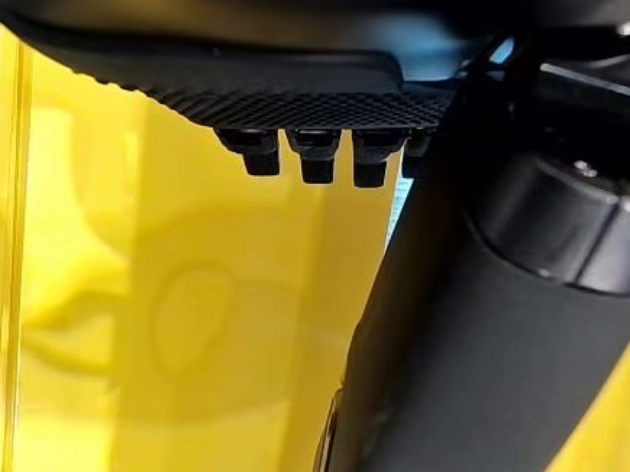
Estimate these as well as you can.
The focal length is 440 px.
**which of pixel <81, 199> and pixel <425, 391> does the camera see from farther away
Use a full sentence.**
Seen from the camera, of pixel <81, 199> and pixel <425, 391> the further one is pixel <81, 199>.

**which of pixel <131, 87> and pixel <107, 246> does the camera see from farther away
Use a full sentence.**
Seen from the camera, of pixel <131, 87> and pixel <107, 246> the further one is pixel <107, 246>.

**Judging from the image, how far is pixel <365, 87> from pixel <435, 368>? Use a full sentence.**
The estimated distance from pixel <435, 368> to pixel <365, 87> is 44 millimeters.

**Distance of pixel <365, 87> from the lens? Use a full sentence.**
The image puts pixel <365, 87> at a depth of 66 millimeters.

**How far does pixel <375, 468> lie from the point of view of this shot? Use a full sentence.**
The image puts pixel <375, 468> at a depth of 80 millimeters.

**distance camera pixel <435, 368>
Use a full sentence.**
The z-distance from the camera to pixel <435, 368> is 67 millimeters.

